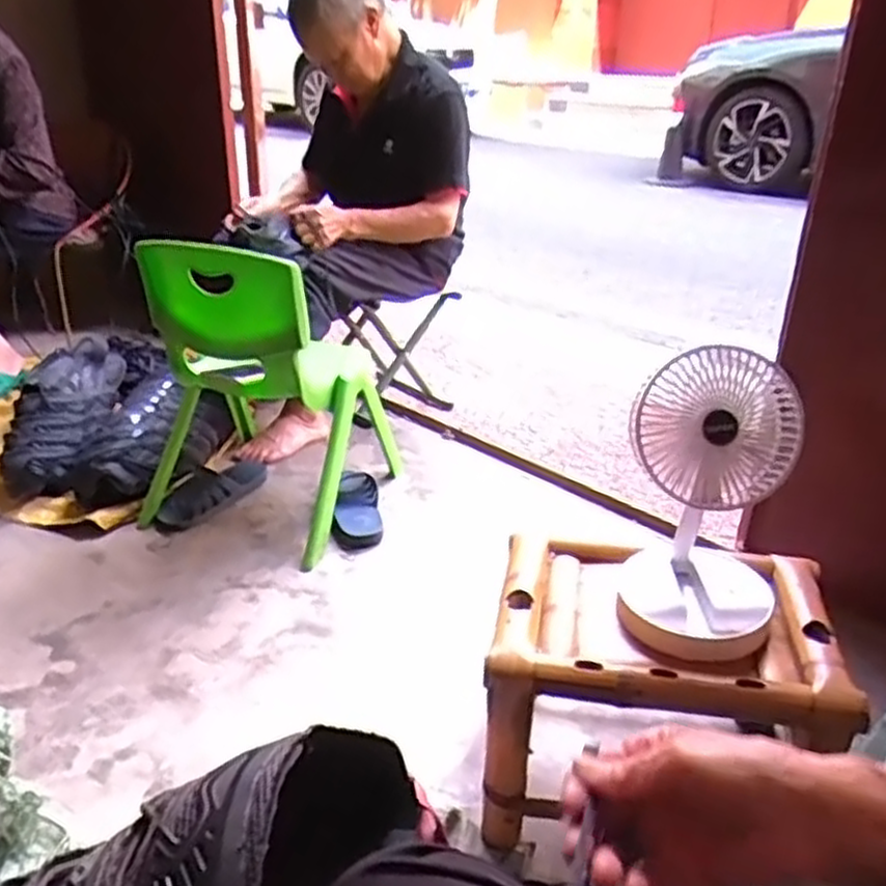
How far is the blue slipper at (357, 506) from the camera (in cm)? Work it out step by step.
Opposite edges: (357, 471), (357, 550)
True size parallel to the image plane ≈ 14.5 cm
Apparent size = 550 - 471 = 79 px
Focal length ≈ 810 px
Depth = focal length · true size / apparent size = 810 · 14.5 / 79 = 148.7 cm
